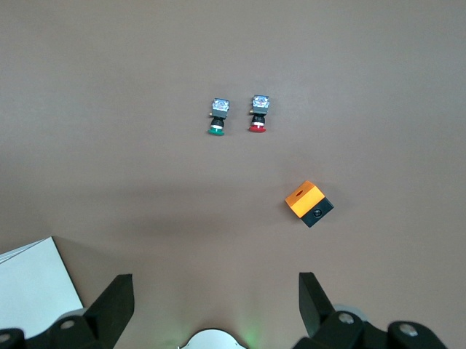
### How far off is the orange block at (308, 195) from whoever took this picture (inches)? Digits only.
23.8

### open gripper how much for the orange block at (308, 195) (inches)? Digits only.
2.8

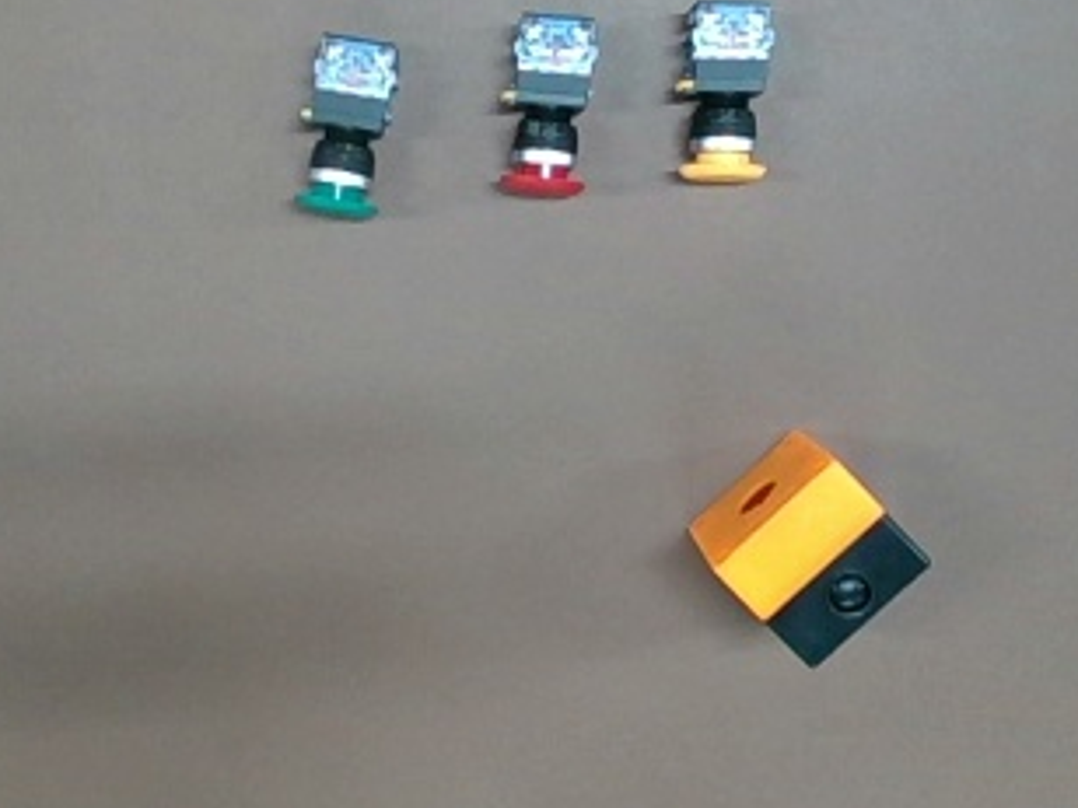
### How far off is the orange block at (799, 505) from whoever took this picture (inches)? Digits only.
23.0

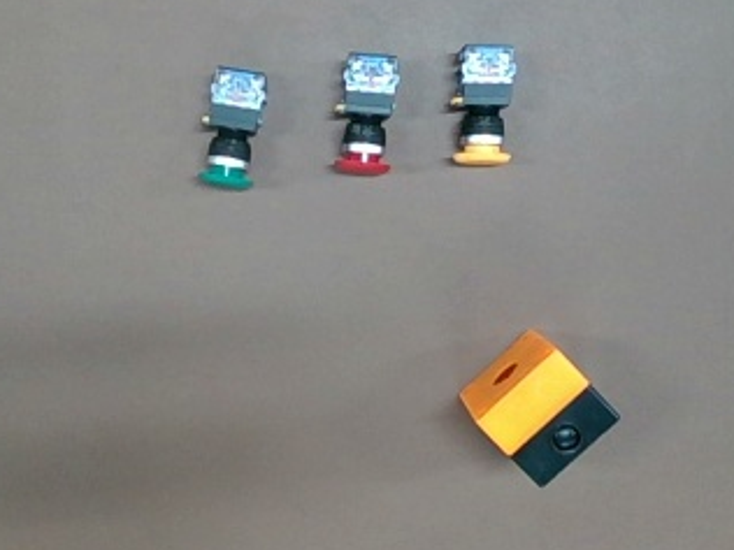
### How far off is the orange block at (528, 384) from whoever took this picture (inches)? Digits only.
23.0

